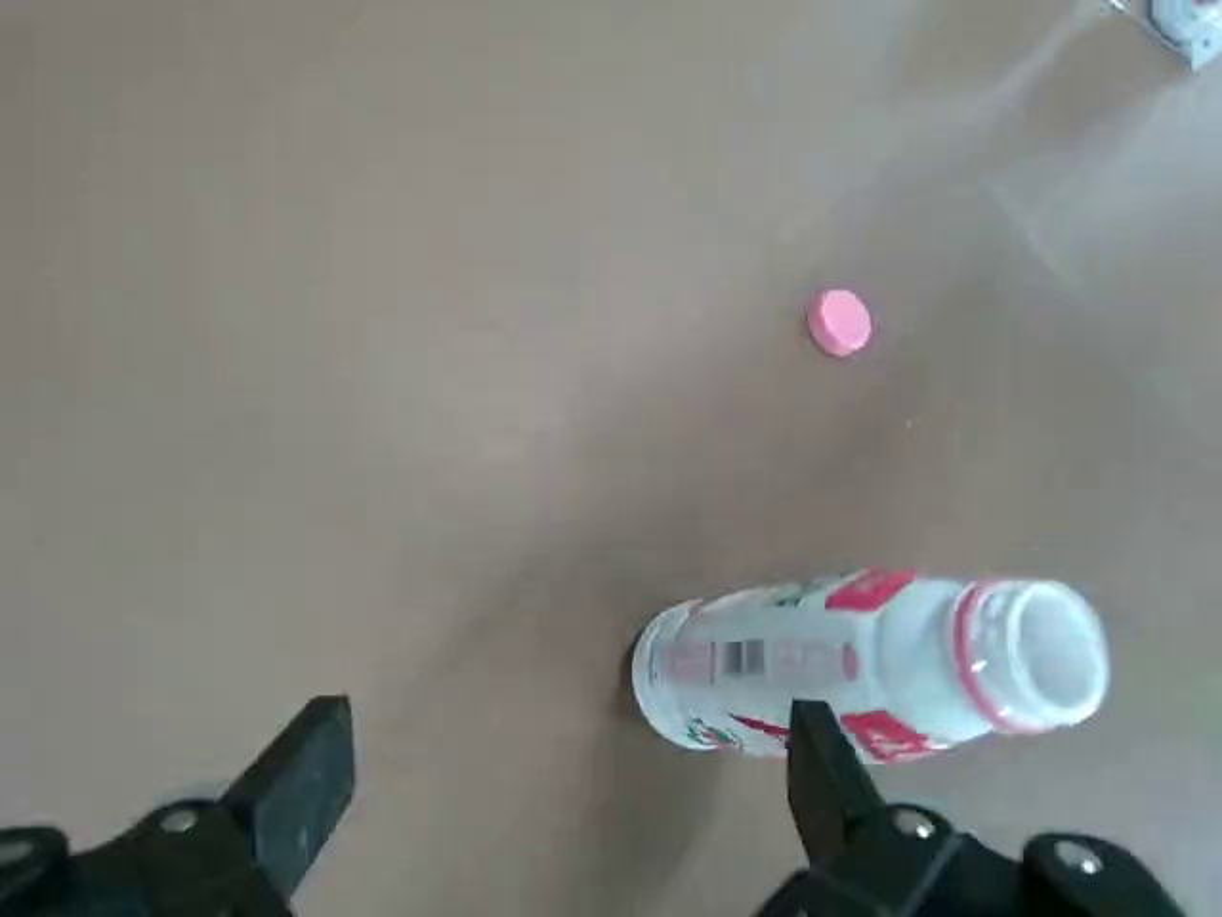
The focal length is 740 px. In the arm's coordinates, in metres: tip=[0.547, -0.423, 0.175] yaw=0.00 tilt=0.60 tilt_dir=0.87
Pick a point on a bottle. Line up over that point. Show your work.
Bottle: pixel (923, 663)
Going straight down, the gripper lands at: (432, 710)
Gap right in the image ≈ 0.109 m
Gap up in the image ≈ 0.012 m
Image right, in the arm's axes = (cos(yaw), sin(yaw)) = (cos(0.00), sin(0.00)) = (1.000, 0.000)
Image up, in the arm's axes = (-sin(yaw), cos(yaw)) = (0.000, 1.000)
Move = gap right × image right + gap up × image up = 0.109 × (1.000, 0.000) + 0.012 × (0.000, 1.000) = (0.109, 0.012) m
Goal = tip + move = (0.547, -0.423) + (0.109, 0.012) = (0.656, -0.411) m
Distance to move = √(0.109² + 0.012²) = 0.110 m
Already lined up (within 0.02 m)? 0.110 ≥ 0.02, so no
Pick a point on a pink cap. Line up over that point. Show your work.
Pink cap: pixel (837, 316)
Going straight down, the gripper lands at: (432, 710)
Gap right in the image ≈ 0.226 m
Gap up in the image ≈ 0.229 m
Image right, in the arm's axes = (cos(yaw), sin(yaw)) = (cos(0.00), sin(0.00)) = (1.000, 0.000)
Image up, in the arm's axes = (-sin(yaw), cos(yaw)) = (0.000, 1.000)
Move = gap right × image right + gap up × image up = 0.226 × (1.000, 0.000) + 0.229 × (0.000, 1.000) = (0.226, 0.229) m
Goal = tip + move = (0.547, -0.423) + (0.226, 0.229) = (0.773, -0.194) m
Distance to move = √(0.226² + 0.229²) = 0.322 m
Already lined up (within 0.02 m)? 0.322 ≥ 0.02, so no
